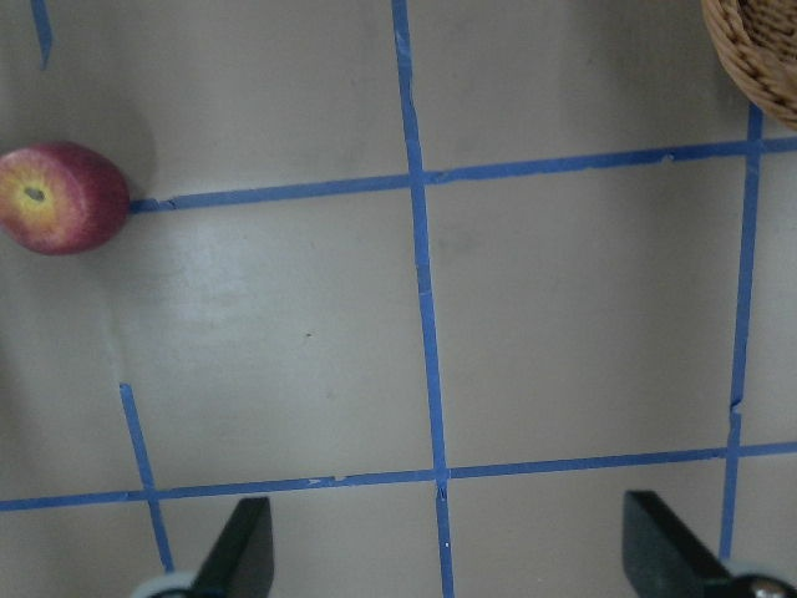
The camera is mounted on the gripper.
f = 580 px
**Estimate how much forward motion is left before the fingertips draw level with the red apple. I need it in centimetres. A rough figure will do. Format: JSON**
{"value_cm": 21}

**which way in the cam pic up or down so the jaws face the red apple
Format: JSON**
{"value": "up"}

**sideways offset the red apple vs gripper
I need it in centimetres. A rough figure will do. Format: JSON Positive means right.**
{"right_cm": -22}

